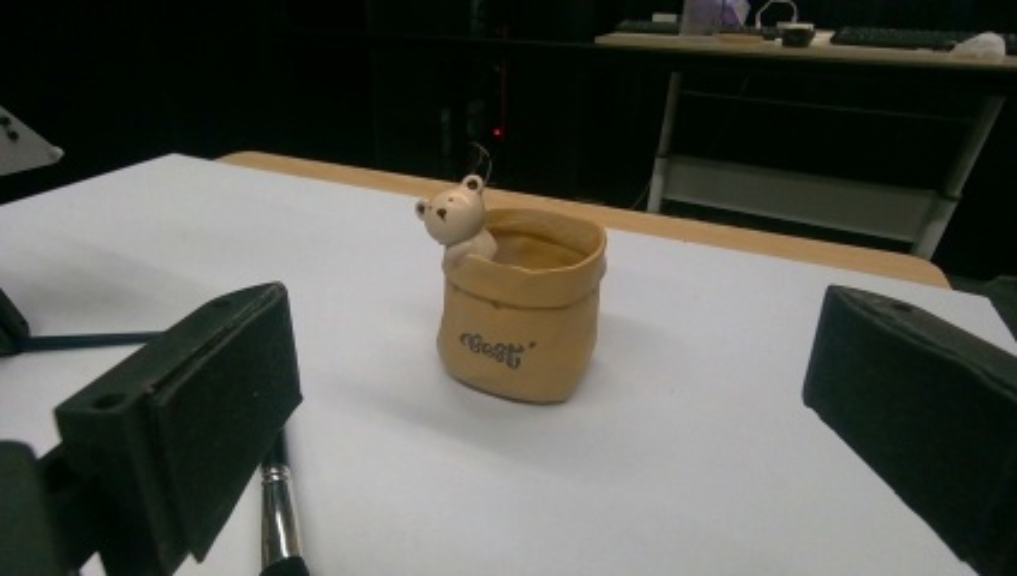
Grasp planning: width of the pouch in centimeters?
~7.3 centimetres
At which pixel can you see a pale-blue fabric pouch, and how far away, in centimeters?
not in the image
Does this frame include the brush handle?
yep
